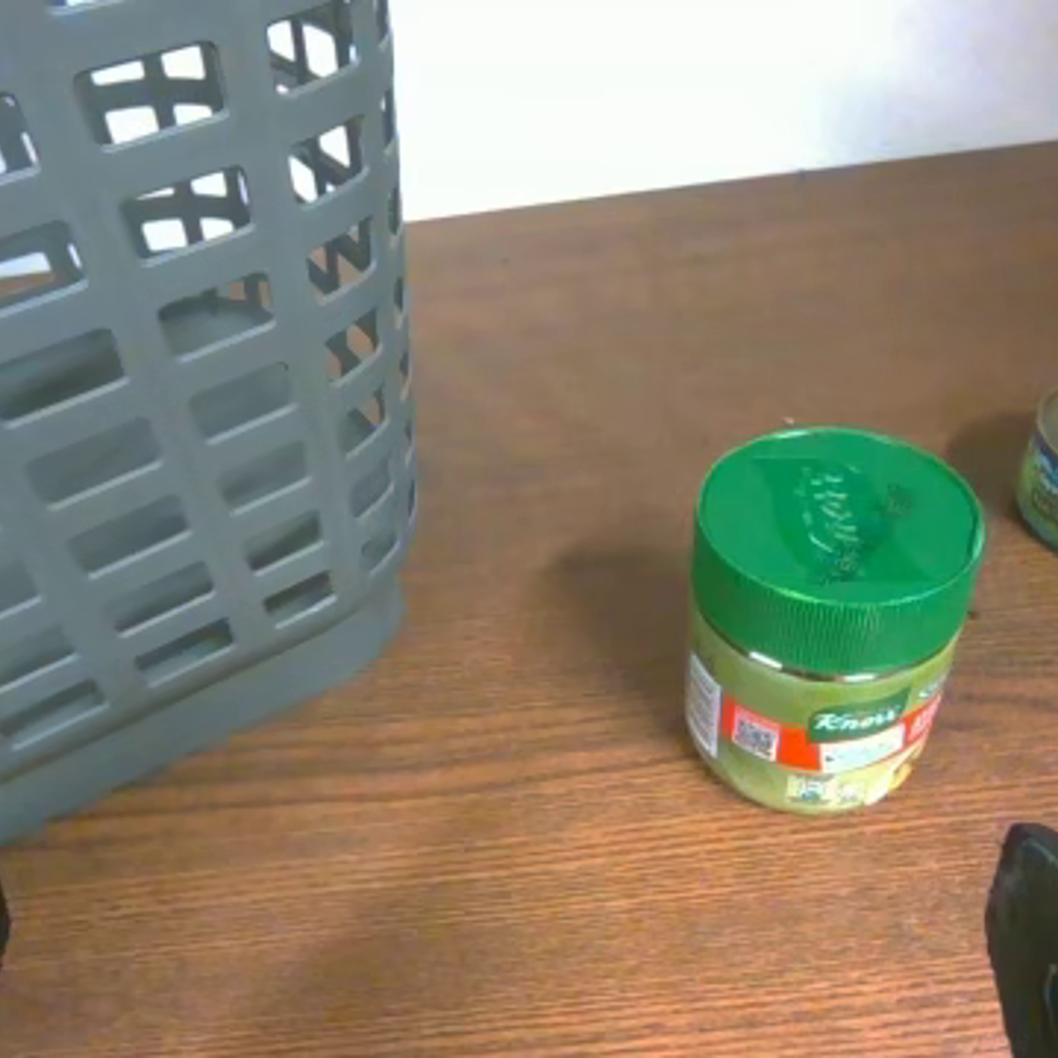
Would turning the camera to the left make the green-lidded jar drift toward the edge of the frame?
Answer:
Yes
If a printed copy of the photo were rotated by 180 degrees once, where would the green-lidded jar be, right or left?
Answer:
Left
